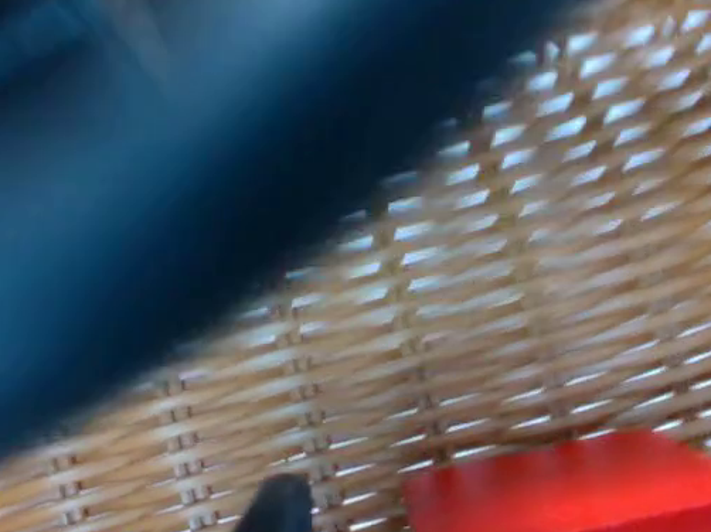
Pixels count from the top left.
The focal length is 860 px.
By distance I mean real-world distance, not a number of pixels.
What's the length of the vector from pixel (390, 295) to pixel (468, 183)? Roughly is fine.
Answer:
3 cm.
I'd like the distance from the camera to pixel (317, 401). Roughly is fine.
Answer:
20 cm.
Can you tell how far the weave at (533, 262) is from the camera? Roughly is fine.
Answer:
21 cm.
